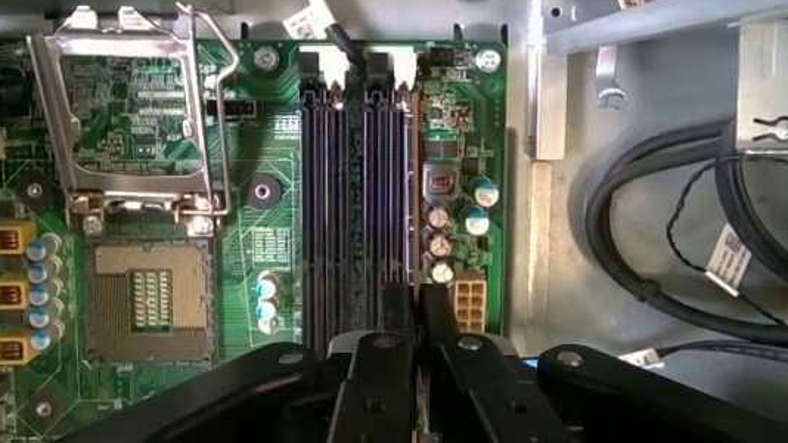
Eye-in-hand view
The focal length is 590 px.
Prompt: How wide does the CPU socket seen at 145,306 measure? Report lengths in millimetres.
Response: Looks like 41 millimetres.

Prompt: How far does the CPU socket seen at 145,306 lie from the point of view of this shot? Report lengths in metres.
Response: Maybe 0.19 metres.

